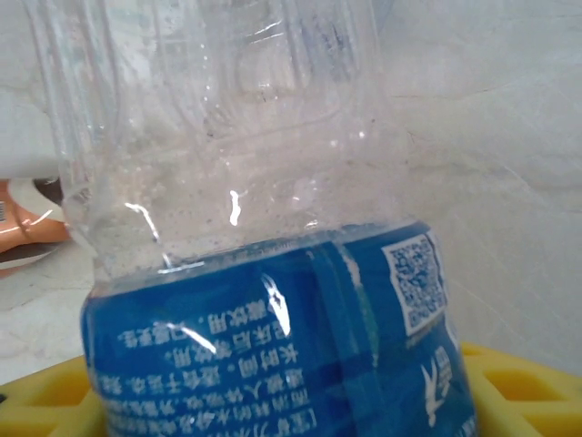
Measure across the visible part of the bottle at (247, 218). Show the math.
Real size ~ 17.7 cm
Endpoints: (85, 245), (397, 194)
Apparent size = sqrt((397 - 85)**2 + (245 - 194)**2) = 316 px
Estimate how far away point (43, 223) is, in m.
0.177
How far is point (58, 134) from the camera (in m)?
0.235
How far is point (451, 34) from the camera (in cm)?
19.3
